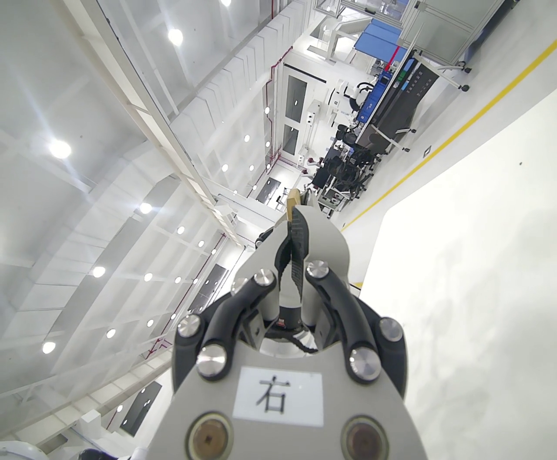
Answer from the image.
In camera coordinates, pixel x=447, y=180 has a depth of 43.1 centimeters.
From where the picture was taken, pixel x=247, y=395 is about 6.0 centimeters away.
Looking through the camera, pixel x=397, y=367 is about 7.1 centimeters away.
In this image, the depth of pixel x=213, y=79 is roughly 423.1 centimeters.
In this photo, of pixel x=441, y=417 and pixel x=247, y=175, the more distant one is pixel x=247, y=175.
